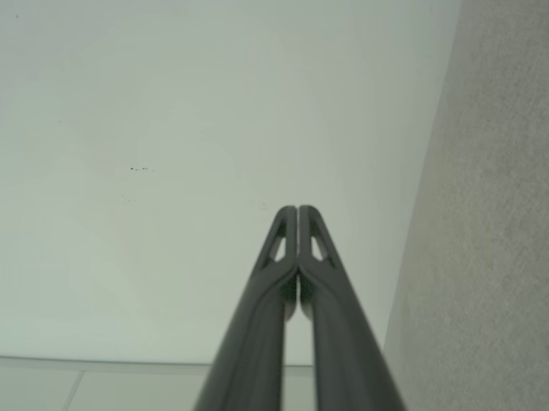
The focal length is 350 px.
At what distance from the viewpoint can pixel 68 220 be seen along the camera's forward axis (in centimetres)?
63.2

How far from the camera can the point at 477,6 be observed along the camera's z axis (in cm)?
24.5

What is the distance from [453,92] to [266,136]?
29.0cm

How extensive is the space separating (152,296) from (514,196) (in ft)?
2.315

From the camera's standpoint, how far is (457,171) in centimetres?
27.4

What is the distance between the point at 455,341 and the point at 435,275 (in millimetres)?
64

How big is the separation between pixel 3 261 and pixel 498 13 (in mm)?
854

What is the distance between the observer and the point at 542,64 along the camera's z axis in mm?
176

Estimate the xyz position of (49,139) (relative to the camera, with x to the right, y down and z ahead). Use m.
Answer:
(-0.355, -0.105, 0.555)

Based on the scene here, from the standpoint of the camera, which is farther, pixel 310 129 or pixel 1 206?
pixel 1 206

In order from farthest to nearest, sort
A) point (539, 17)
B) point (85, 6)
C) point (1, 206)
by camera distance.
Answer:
1. point (1, 206)
2. point (85, 6)
3. point (539, 17)

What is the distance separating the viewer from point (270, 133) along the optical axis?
52.2 centimetres

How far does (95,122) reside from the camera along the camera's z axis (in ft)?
1.758

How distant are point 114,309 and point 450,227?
2.301 feet

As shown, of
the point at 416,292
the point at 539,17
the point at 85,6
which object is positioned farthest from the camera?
the point at 85,6

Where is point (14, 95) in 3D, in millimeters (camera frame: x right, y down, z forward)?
(-389, -166, 520)

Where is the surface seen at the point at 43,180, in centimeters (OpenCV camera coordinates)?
(-38.7, -4.2, 59.1)

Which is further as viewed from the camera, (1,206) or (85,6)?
(1,206)

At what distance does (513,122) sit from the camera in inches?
7.91

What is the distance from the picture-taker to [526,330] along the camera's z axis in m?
0.192

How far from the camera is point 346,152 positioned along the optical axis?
534mm

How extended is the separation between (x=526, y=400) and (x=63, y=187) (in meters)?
0.666
